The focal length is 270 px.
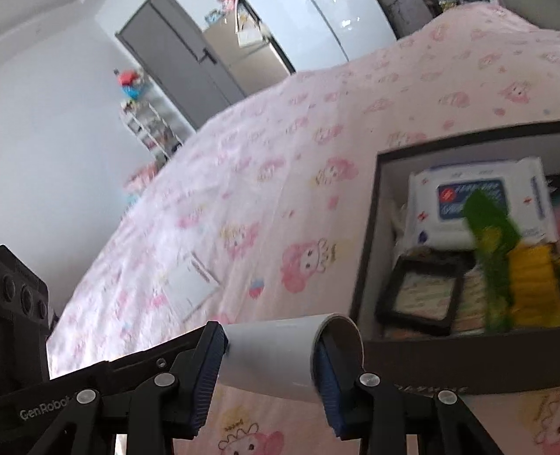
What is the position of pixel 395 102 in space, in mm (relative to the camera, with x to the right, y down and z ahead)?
(289, -319, 581)

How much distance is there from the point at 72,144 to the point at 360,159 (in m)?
2.532

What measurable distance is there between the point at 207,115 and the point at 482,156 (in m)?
3.036

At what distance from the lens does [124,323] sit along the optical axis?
1.508 feet

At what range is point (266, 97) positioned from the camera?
1077 mm

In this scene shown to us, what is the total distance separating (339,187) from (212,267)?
0.257 metres

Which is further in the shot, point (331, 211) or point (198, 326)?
point (331, 211)

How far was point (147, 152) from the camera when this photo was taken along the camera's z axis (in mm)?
2461

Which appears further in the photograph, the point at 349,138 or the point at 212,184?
the point at 212,184

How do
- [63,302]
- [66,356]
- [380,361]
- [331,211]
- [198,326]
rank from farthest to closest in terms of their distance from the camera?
[63,302] → [66,356] → [331,211] → [198,326] → [380,361]

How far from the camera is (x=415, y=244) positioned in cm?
24.4

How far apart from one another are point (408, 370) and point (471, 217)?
11.8 cm

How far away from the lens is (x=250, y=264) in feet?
1.371

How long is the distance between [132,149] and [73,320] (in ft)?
7.010

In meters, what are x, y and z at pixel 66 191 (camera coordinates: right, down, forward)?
(-1.842, -0.381, 1.806)

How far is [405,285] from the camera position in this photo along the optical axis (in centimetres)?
23.5

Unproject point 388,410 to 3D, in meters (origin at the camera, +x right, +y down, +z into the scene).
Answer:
(0.032, 0.050, 0.059)

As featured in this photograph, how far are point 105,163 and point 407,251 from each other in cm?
264.3

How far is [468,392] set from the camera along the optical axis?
153 millimetres

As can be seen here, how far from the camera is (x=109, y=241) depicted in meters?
1.046

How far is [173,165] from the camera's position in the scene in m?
1.217

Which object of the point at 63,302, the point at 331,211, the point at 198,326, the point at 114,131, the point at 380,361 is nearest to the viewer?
the point at 380,361

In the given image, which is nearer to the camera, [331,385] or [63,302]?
[331,385]
